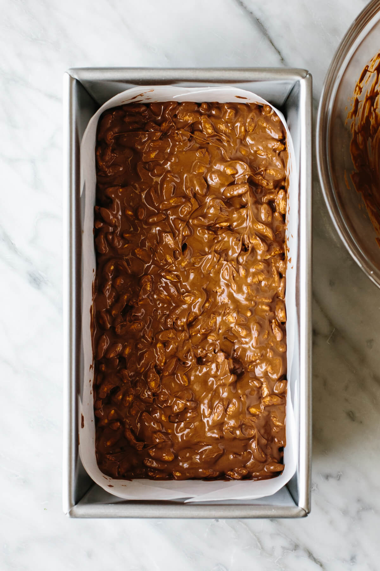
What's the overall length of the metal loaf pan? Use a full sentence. The actual length of the metal loaf pan is close to 231 mm.
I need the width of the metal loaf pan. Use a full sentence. The real-world width of the metal loaf pan is close to 126 mm.
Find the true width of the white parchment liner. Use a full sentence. The span of the white parchment liner from edge to edge is 115 mm.
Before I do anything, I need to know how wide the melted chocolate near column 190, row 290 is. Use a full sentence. The estimated width of the melted chocolate near column 190, row 290 is 107 mm.
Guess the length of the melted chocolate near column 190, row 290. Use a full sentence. The estimated length of the melted chocolate near column 190, row 290 is 211 mm.
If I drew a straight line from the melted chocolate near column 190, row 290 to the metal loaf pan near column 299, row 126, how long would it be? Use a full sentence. The segment joining the melted chocolate near column 190, row 290 and the metal loaf pan near column 299, row 126 has a length of 107 mm.
